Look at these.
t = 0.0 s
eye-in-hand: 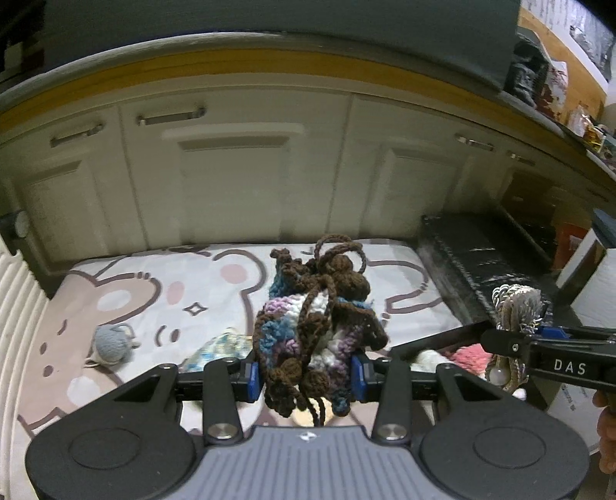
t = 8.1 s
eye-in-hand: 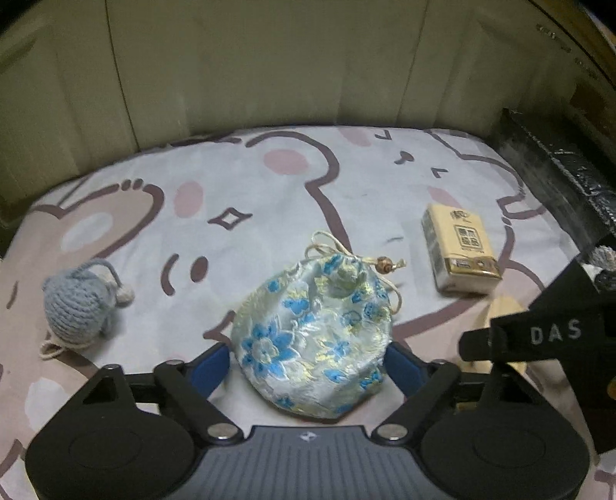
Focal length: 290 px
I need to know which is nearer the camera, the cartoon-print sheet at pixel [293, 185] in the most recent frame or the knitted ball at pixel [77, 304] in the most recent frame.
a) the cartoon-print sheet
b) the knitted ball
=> b
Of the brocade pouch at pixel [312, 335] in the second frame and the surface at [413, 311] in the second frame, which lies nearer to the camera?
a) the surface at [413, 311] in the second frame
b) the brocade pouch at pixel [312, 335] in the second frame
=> b
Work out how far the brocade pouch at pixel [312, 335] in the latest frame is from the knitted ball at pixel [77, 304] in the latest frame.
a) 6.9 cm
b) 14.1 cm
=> b
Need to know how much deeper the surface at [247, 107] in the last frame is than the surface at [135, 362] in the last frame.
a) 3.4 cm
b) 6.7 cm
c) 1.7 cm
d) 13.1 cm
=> d
